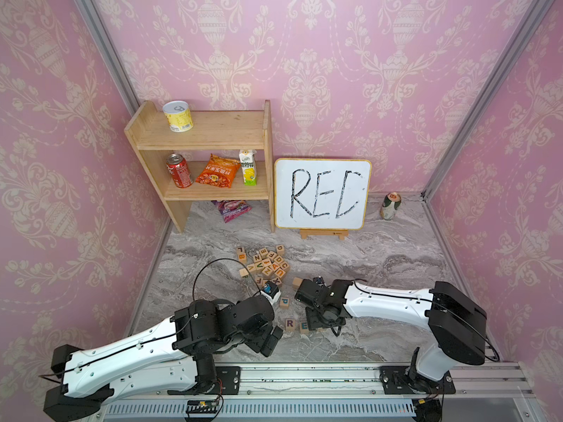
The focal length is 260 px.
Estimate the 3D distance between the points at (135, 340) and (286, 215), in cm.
66.5
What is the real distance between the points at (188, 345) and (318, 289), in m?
0.341
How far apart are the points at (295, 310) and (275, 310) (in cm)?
6.7
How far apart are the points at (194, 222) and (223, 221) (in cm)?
12.7
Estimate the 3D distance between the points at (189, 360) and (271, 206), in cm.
54.1
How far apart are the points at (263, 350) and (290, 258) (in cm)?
45.3
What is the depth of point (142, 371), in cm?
55.2
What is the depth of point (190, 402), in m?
0.733
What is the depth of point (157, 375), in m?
0.568
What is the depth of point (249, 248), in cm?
104.5
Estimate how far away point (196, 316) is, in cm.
46.0
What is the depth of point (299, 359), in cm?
79.5
